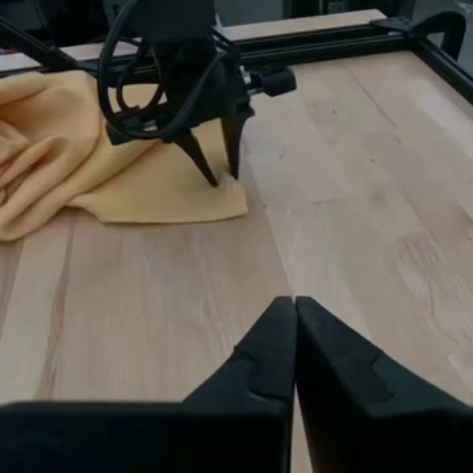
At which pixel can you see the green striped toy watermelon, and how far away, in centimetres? I can't tell, because I don't see any green striped toy watermelon.
